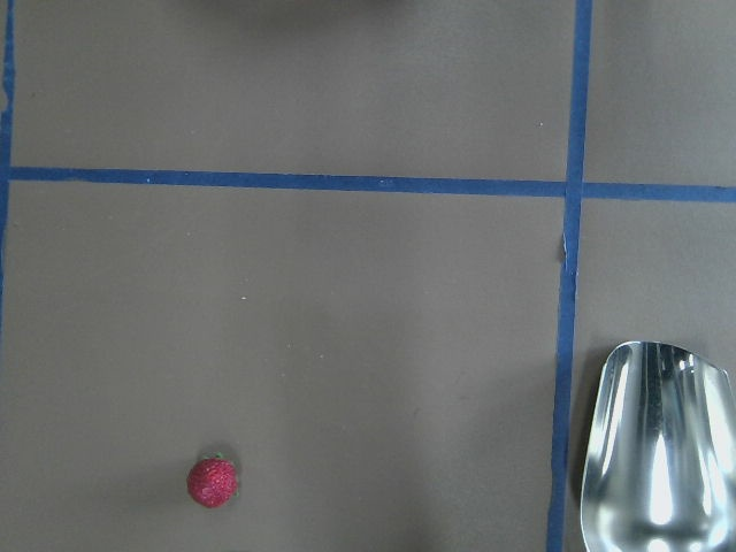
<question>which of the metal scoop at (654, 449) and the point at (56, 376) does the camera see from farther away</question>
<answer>the point at (56, 376)</answer>
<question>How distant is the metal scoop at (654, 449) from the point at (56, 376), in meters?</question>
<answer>0.404 m</answer>
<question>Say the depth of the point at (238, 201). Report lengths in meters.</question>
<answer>0.368 m</answer>
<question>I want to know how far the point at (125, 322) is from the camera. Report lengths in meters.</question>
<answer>0.377 m</answer>
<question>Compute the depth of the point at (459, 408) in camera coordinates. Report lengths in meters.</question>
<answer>0.350 m</answer>
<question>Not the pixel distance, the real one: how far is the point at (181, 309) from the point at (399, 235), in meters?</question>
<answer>0.162 m</answer>
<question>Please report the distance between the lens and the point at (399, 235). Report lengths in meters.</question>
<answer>0.355 m</answer>
